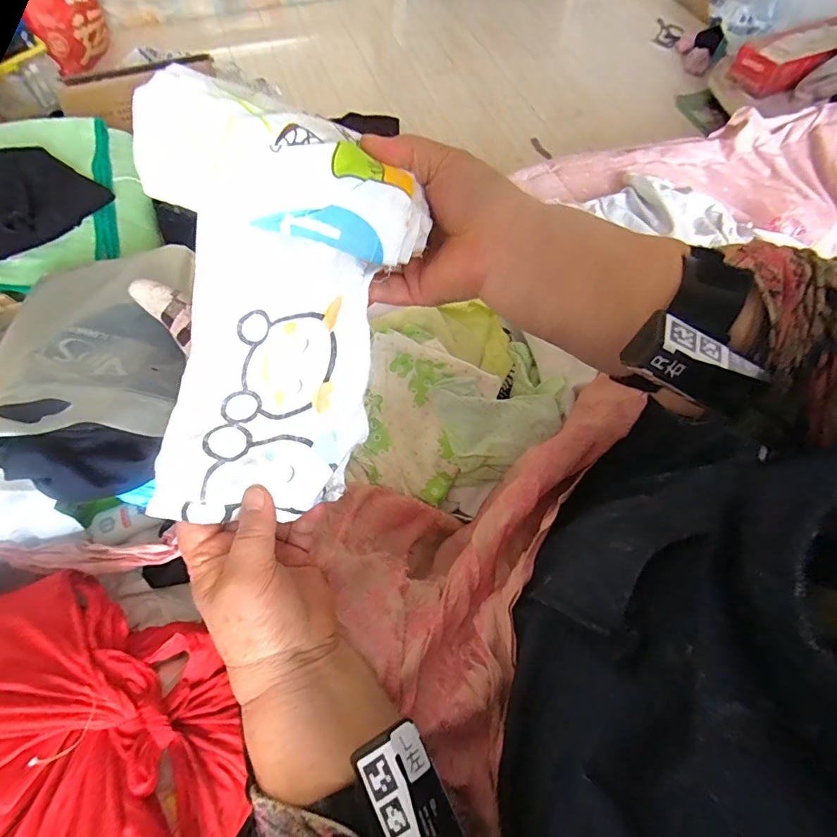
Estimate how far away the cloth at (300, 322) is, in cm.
28.6
